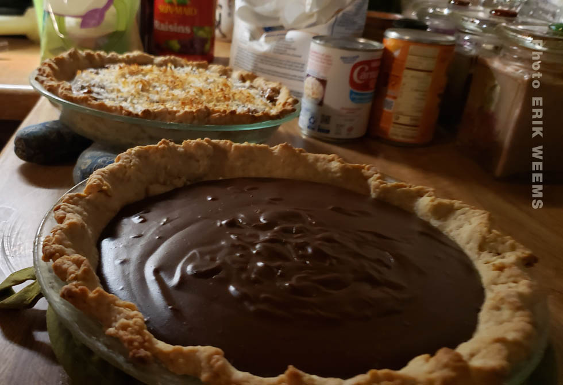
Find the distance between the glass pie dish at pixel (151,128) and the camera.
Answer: 61 cm
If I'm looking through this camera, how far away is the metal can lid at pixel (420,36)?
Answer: 69 cm
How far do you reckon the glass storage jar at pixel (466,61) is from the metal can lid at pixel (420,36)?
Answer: 8 cm
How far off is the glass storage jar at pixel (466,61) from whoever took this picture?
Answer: 75 cm
